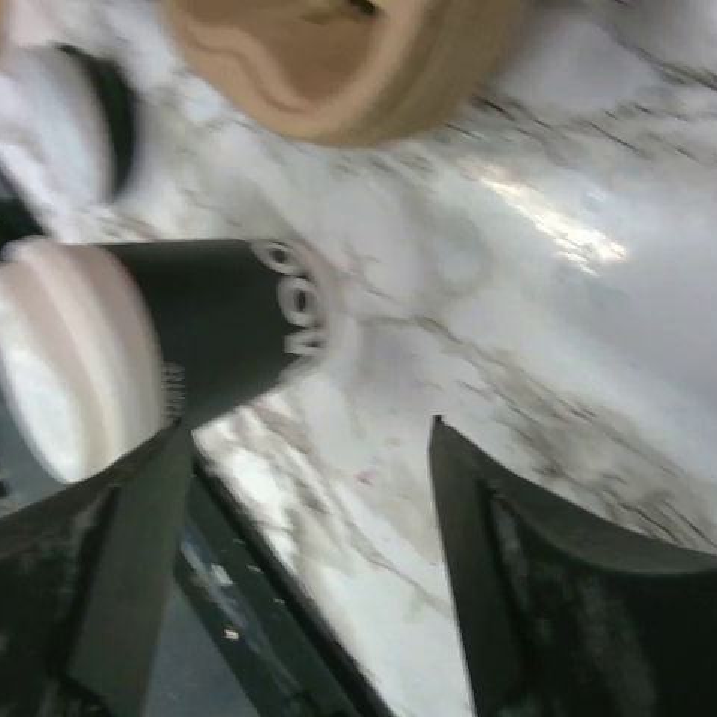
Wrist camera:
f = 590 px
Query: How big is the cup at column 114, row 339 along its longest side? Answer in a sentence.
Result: It measures roughly 13.2 centimeters.
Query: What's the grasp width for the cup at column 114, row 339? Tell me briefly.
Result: Maybe 6.7 centimeters.
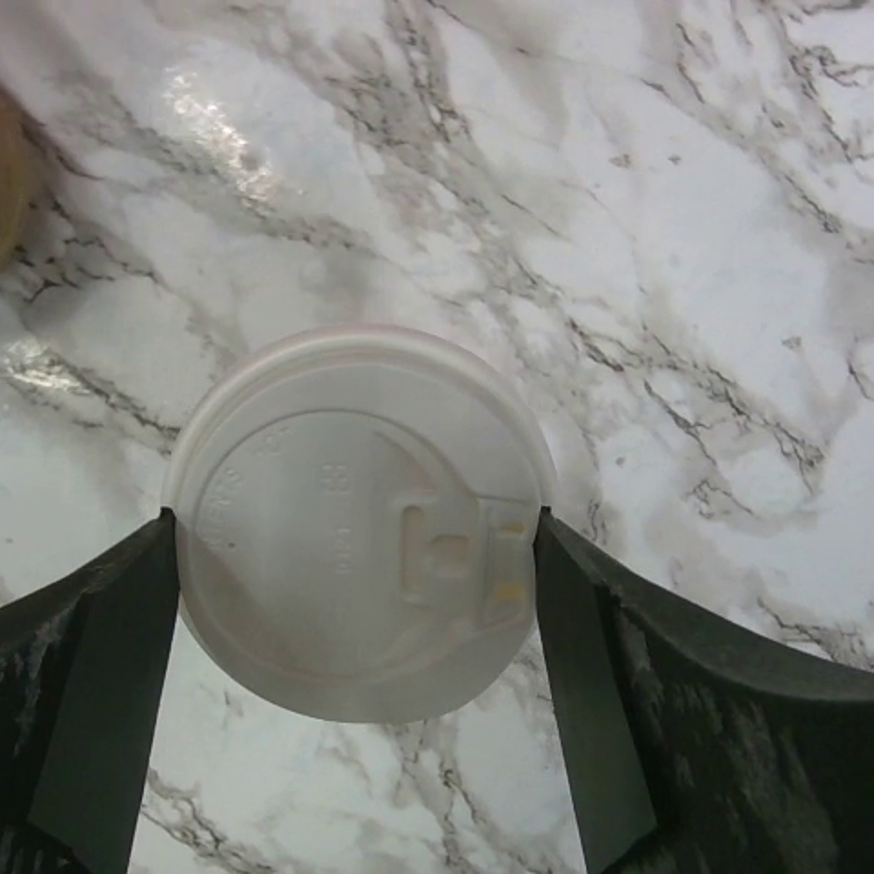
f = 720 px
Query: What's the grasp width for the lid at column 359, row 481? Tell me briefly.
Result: Maybe 7.7 centimeters.
